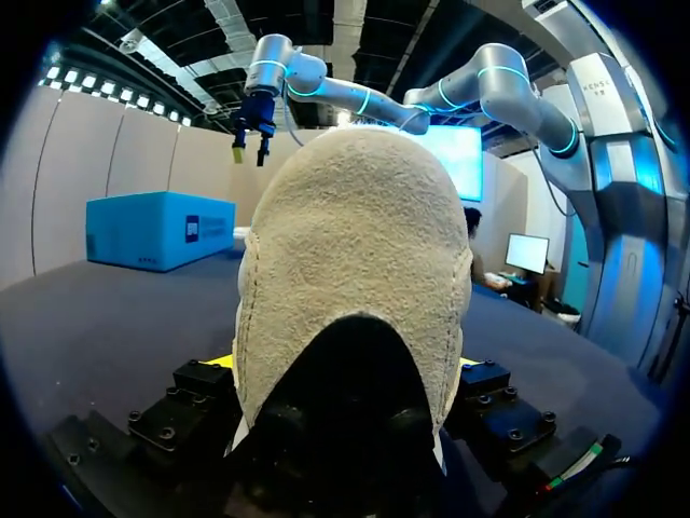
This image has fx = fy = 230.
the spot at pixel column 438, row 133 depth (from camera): 1.59 m.
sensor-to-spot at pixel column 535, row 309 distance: 1.72 m.
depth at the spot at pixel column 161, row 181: 1.62 m.
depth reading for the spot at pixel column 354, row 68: 3.41 m.
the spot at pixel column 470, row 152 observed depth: 1.47 m.
